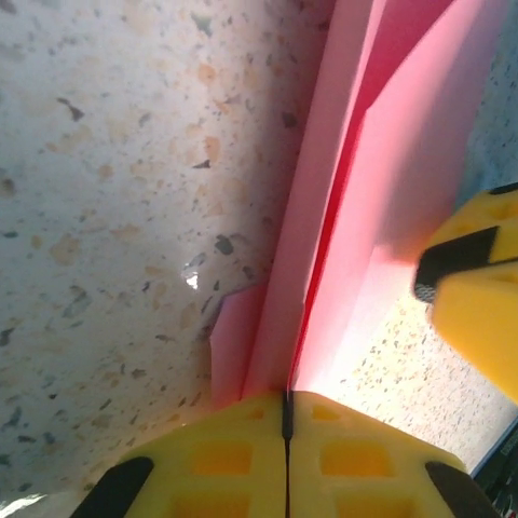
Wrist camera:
L/R of the paper near (406, 62) w.r.t. gripper - right
gripper advance to level with the paper near (406, 62) - 4.1 cm
Hand cam up/down from the gripper axis for the paper near (406, 62) - up
